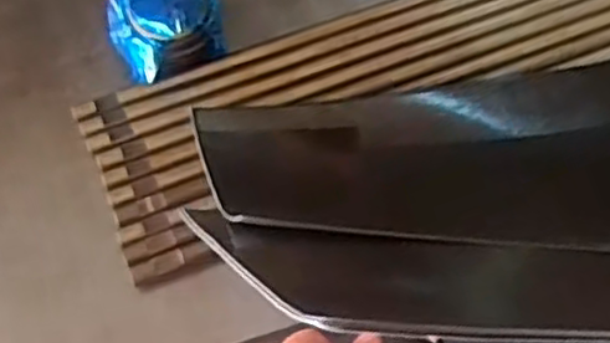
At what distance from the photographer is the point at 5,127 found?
1.834ft

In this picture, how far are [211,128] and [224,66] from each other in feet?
0.24

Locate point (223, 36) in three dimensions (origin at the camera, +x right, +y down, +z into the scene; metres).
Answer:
(-0.054, -0.088, 0.566)

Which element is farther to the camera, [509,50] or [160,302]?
[509,50]

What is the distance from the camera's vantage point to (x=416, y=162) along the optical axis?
517 millimetres

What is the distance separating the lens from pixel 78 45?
58.3 cm

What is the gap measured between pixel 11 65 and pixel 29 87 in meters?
0.02

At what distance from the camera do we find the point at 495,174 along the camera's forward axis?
519 mm

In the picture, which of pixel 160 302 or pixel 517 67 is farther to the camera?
pixel 517 67

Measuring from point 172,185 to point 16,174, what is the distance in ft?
0.35

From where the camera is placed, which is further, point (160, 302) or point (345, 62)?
point (345, 62)

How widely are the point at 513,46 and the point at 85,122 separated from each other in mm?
280

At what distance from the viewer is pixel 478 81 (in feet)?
1.81

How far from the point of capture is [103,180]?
1.731 ft

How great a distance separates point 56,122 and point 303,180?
0.18 m

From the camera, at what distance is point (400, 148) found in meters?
0.52

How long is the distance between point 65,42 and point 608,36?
360mm

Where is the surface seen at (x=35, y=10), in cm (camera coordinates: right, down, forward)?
(-19.0, -11.4, 60.2)

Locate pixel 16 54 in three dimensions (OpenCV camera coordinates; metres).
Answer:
(-0.198, -0.081, 0.585)

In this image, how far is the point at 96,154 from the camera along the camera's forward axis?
53.4 cm

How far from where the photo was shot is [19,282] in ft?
1.68
